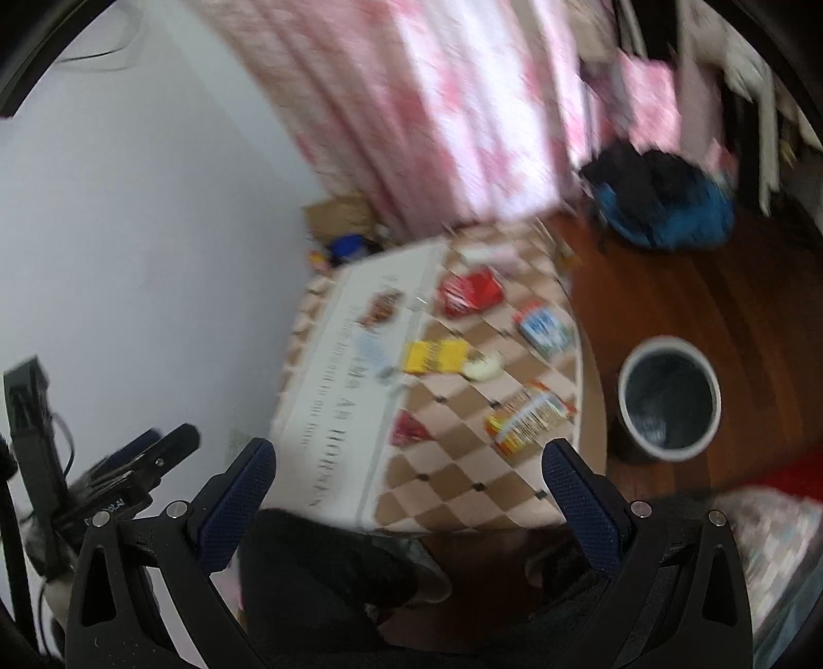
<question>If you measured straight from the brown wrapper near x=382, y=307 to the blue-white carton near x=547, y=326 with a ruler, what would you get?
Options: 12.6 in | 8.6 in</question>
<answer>12.6 in</answer>
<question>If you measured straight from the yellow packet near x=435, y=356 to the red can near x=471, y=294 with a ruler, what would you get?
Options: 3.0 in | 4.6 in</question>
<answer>4.6 in</answer>
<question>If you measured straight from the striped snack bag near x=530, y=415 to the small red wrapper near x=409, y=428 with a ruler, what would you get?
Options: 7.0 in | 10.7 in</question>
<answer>7.0 in</answer>
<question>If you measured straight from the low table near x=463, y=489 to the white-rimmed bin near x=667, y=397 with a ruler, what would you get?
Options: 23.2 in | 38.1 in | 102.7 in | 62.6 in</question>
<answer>23.2 in</answer>
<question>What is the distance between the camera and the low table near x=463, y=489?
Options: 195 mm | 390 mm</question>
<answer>390 mm</answer>
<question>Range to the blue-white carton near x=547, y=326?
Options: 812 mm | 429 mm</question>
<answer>429 mm</answer>
